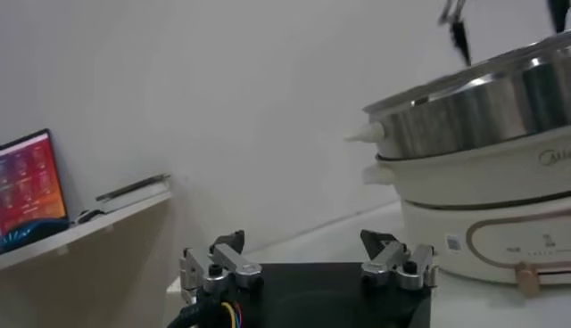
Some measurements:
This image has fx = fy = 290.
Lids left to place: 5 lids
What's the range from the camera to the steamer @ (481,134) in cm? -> About 25.8 cm
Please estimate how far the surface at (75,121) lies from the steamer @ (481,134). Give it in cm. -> About 85.8 cm
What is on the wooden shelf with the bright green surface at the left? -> The shelf is white, not green; a screen is there.
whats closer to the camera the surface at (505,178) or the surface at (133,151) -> The surface at (505,178)
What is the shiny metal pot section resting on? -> A white appliance base
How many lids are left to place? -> 5 lids
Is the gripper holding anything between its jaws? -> No, nothing
